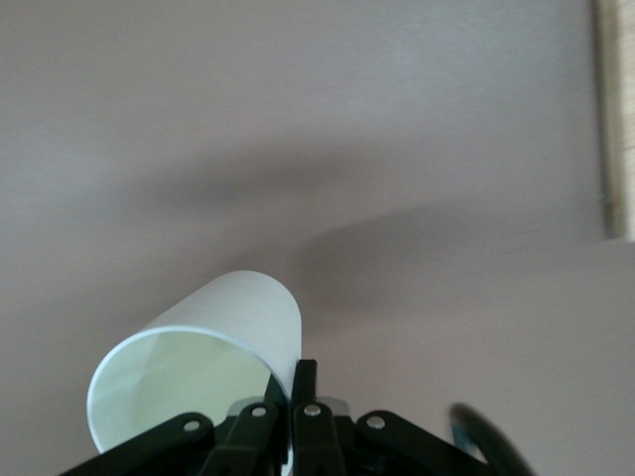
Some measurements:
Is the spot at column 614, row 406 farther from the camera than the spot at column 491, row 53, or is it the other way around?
The spot at column 614, row 406 is the farther one.
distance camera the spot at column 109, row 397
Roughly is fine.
I'd say 129 millimetres.
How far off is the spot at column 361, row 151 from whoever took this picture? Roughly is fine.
It's 230 millimetres away.
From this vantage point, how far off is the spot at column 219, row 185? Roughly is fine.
Its depth is about 242 millimetres.
